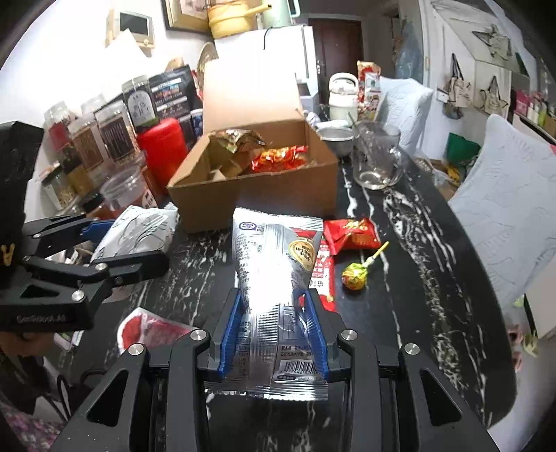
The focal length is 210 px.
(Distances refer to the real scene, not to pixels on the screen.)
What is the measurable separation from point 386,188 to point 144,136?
0.48 meters

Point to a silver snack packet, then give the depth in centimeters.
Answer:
(275,285), 10.3 centimeters

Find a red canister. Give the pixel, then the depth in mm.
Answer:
(163, 146), 356 mm

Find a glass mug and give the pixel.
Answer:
[376, 159]

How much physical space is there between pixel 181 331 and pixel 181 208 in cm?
17.2

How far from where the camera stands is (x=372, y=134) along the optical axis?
28.1 centimetres

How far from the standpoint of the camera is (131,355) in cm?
5.8

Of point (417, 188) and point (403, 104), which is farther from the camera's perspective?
point (403, 104)

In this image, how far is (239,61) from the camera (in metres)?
0.42

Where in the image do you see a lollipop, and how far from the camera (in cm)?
[354, 274], 21.1 cm

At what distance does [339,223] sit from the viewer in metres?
0.26

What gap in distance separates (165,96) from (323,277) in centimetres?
51.1

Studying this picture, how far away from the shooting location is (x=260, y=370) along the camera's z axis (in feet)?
0.27

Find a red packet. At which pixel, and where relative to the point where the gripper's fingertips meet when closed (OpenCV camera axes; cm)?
(278,158), offset (0.6, -16.8, 21.2)

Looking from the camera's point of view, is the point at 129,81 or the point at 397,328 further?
the point at 129,81

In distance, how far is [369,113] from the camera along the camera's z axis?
0.65 m

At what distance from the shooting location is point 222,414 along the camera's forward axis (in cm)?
14.3

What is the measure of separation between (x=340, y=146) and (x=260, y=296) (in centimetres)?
41.7

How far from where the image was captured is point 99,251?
0.10 m

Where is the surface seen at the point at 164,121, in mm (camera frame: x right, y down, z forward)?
(-227, -238, 353)

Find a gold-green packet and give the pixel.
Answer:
[240,137]

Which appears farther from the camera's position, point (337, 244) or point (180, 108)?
point (180, 108)

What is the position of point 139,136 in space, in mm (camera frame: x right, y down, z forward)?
(-263, -196, 324)
